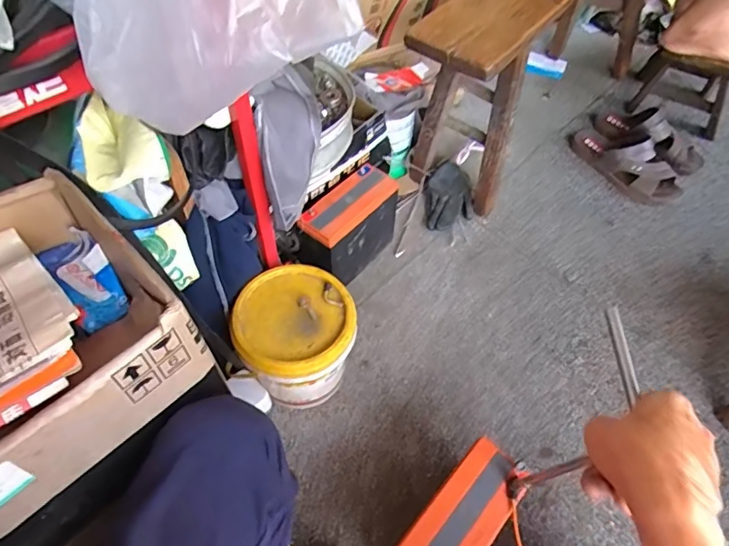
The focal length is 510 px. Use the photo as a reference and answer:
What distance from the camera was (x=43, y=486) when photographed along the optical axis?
0.359 metres

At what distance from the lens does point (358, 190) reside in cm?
87.4

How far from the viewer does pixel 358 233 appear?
0.863 m

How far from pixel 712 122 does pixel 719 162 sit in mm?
124

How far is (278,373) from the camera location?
2.226 ft

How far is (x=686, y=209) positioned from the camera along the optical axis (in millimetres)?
1121

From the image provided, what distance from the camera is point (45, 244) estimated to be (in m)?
0.494

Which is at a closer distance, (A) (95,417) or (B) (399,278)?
(A) (95,417)

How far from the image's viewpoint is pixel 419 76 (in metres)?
0.938

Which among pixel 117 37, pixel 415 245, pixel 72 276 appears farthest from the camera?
pixel 415 245

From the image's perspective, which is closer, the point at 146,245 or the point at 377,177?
the point at 146,245

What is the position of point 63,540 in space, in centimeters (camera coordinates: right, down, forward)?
(-24.6, 21.9, 41.6)

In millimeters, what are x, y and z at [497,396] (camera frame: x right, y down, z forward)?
(215, 201, 826)

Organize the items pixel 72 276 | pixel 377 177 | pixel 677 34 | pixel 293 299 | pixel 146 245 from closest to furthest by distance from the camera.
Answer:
pixel 72 276 → pixel 146 245 → pixel 293 299 → pixel 377 177 → pixel 677 34

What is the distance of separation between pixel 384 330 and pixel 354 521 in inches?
12.17

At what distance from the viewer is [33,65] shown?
40.0 centimetres

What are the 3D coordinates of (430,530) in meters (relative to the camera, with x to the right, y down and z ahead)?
(0.072, 0.283, 0.561)

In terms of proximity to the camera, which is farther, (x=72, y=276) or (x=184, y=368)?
(x=72, y=276)

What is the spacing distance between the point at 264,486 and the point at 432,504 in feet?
0.847

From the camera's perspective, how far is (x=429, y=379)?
33.18 inches

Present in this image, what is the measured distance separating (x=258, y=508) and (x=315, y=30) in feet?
1.102

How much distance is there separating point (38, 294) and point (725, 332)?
1058 mm

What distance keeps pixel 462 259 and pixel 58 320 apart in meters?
0.758
